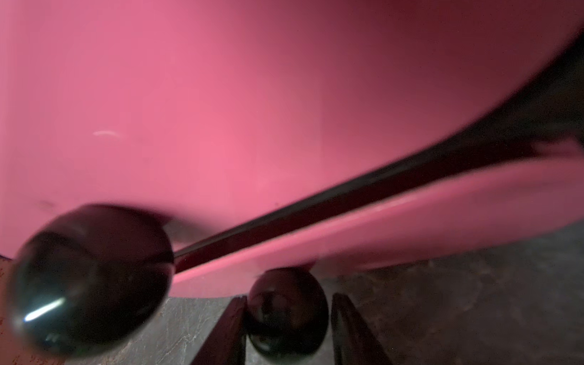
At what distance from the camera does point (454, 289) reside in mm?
87

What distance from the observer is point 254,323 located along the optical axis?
0.08 meters

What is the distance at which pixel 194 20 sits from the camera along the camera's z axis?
3.2 centimetres

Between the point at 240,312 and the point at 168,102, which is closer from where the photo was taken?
the point at 168,102

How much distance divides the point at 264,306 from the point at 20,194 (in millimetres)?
71

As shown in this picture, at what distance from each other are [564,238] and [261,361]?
13.6cm

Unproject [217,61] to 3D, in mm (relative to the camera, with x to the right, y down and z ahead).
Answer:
(-11, -17, 35)

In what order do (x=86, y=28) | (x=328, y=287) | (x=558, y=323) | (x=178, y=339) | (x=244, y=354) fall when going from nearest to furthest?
(x=86, y=28)
(x=558, y=323)
(x=244, y=354)
(x=328, y=287)
(x=178, y=339)

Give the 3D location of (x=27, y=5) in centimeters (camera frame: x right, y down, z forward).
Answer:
(-3.6, -2.3, 3.1)

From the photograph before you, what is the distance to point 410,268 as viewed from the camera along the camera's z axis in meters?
0.10

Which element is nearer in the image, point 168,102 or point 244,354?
point 168,102

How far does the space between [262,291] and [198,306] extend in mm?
137

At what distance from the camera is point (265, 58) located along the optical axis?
3.5 cm

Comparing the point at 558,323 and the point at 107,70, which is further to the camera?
the point at 558,323

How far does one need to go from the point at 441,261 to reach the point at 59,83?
0.379 feet

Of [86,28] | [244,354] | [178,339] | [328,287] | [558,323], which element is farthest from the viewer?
[178,339]

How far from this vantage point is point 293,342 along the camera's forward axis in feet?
0.27

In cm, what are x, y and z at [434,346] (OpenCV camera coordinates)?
(4.9, 5.2, 8.6)

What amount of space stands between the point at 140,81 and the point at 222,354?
66 mm

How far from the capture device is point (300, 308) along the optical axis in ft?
0.27

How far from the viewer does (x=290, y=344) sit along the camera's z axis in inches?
3.19

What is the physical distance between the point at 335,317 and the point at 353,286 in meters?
0.03

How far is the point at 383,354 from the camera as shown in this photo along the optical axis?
0.07m
